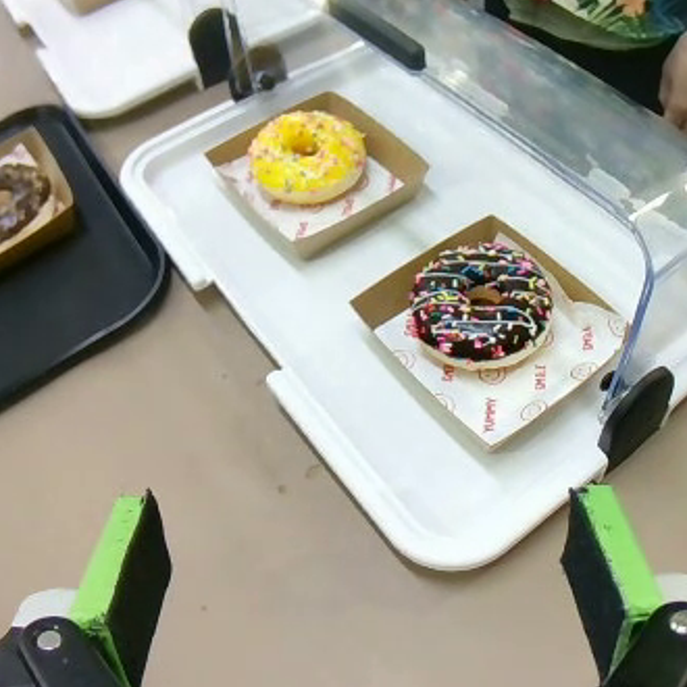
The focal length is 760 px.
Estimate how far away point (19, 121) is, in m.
0.689
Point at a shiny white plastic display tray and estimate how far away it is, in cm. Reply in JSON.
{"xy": [450, 502], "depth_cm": 42.2}
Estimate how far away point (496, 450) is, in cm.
44.1
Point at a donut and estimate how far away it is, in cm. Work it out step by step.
Pixel: (484, 304)
Edges: (413, 310), (552, 300)
Size in pixels = sqrt((552 - 413)^2 + (310 - 300)^2) = 139 px
True size: about 8.9 cm
Depth = focal length * true size / size in pixels = 760 * 8.9 / 139 = 48.7 cm
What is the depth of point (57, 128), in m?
0.673
